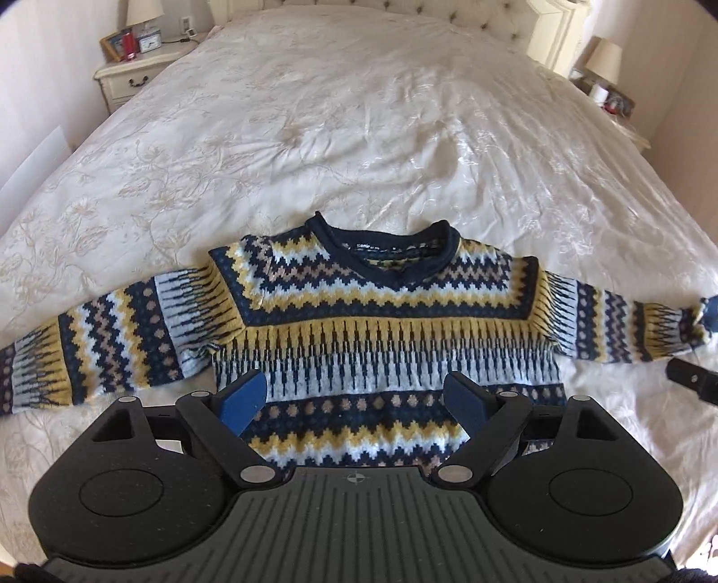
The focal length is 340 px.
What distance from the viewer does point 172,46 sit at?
41.53 inches

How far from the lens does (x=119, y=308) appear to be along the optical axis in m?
0.316

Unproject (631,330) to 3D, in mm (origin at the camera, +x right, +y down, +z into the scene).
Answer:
(426, 49, 381)

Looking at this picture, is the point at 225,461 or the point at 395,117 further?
the point at 395,117

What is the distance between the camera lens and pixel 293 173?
477 mm

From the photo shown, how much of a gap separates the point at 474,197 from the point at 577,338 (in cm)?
27.3

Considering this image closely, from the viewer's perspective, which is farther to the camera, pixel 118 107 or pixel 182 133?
pixel 118 107

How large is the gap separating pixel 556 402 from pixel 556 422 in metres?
0.311

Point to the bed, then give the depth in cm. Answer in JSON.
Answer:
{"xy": [359, 134], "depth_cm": 56.9}

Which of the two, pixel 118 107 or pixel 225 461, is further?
pixel 118 107

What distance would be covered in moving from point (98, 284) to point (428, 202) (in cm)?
47.6

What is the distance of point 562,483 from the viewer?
5.1cm

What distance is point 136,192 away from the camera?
16.69 inches

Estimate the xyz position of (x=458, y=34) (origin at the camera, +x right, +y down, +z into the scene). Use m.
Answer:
(0.418, -1.072, 0.980)

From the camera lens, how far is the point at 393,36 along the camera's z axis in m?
0.934

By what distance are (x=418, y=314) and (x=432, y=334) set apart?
0.029 meters

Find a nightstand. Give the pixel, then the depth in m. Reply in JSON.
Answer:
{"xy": [134, 76], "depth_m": 1.038}

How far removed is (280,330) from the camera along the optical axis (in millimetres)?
346

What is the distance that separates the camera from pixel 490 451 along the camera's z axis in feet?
0.223

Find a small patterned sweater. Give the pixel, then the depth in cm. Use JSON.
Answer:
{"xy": [359, 323], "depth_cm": 35.7}
